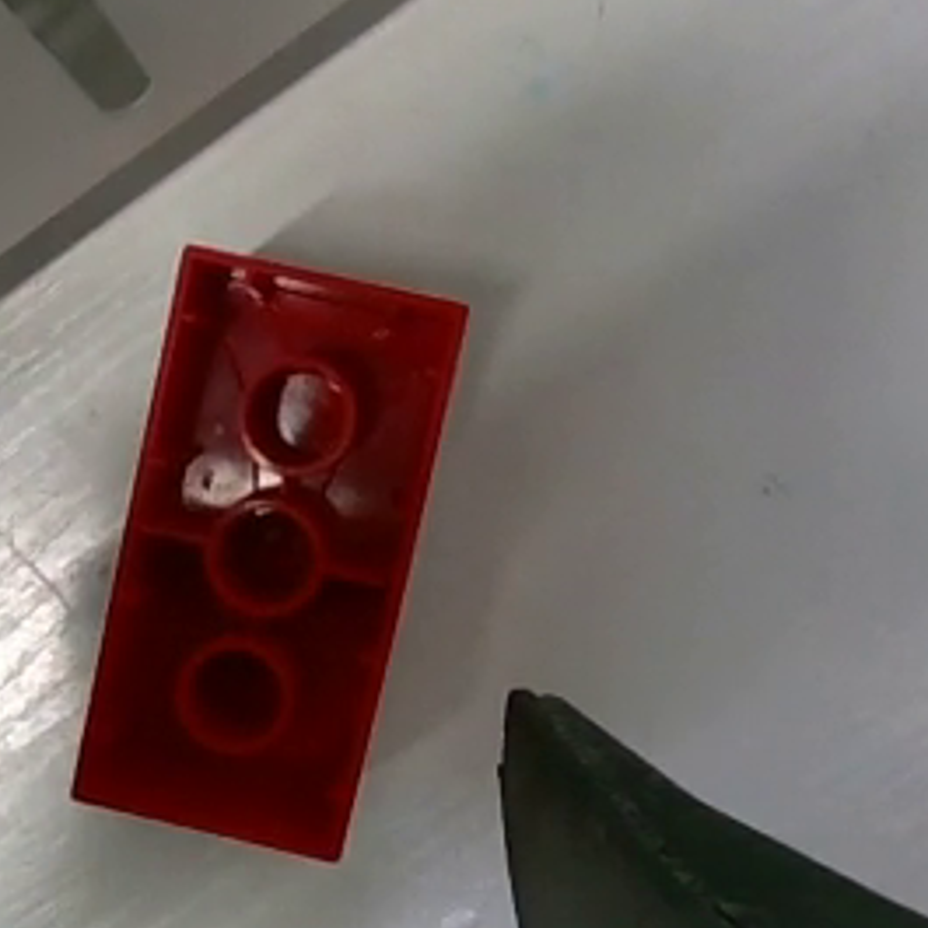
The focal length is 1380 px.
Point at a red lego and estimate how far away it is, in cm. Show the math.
Location: (299, 397)
Edges: (206, 826), (328, 276)
Span in pixels = √((328 - 206)² + (826 - 276)²) = 563 px
Real span ≈ 6.3 cm
Depth = focal length · real span / span in pixels = 1380 · 6.3 / 563 = 15.4 cm
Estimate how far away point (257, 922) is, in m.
0.188
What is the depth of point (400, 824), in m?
0.185
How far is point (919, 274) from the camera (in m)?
0.172
